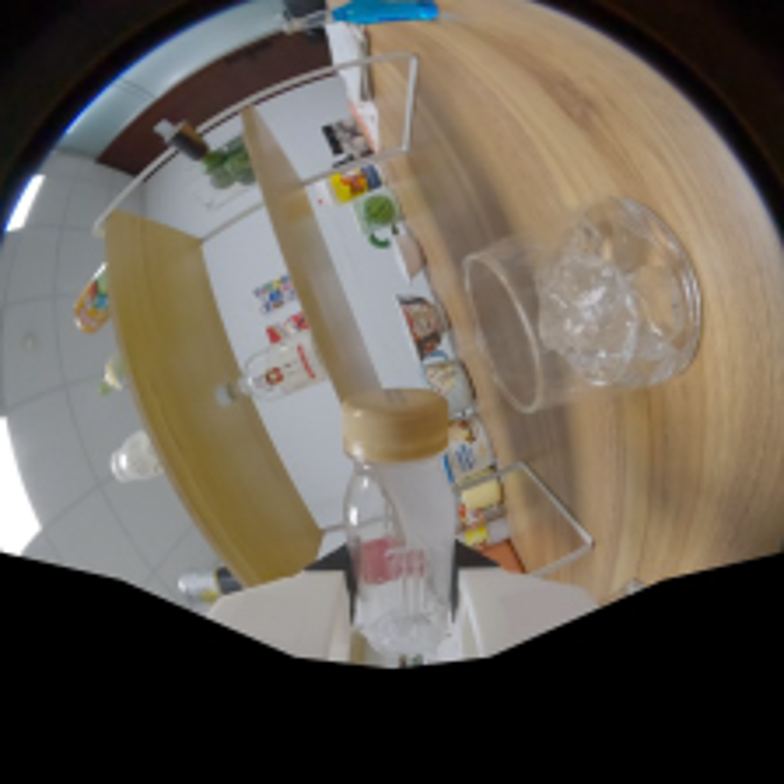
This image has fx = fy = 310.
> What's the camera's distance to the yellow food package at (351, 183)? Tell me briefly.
53.6 cm, roughly.
